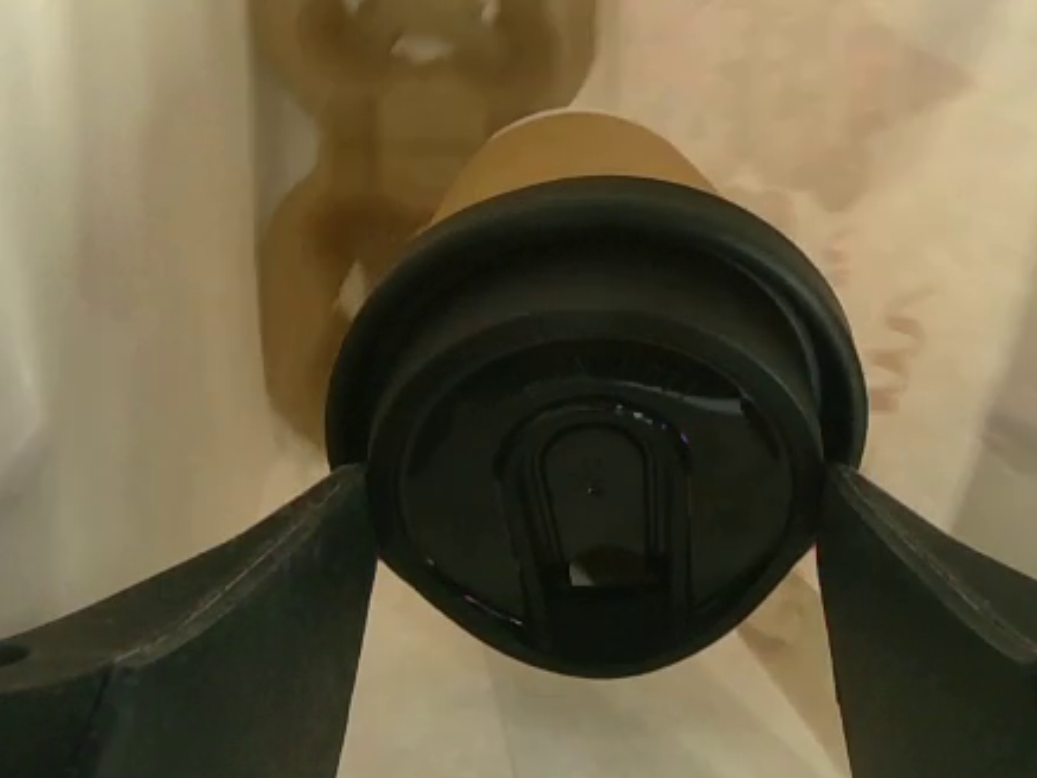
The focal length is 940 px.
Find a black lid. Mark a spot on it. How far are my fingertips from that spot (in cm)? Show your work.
Where the fingertips would meet: pixel (597, 484), depth ≈ 14.9 cm
Black lid: pixel (596, 390), depth ≈ 13.2 cm
Forward = object depth − fingertip depth = 13.2 − 14.9 = -1.7 cm
Right of the fingertips ≈ 0.0 cm
Down from the fingertips ≈ -1.5 cm
Total distance = √(forward² + right² + down²) = √((-1.7)² + 0.0² + (-1.5)²) = 2.3 cm
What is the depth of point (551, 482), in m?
0.142
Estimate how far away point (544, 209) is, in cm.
13.2
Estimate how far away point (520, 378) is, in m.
0.132
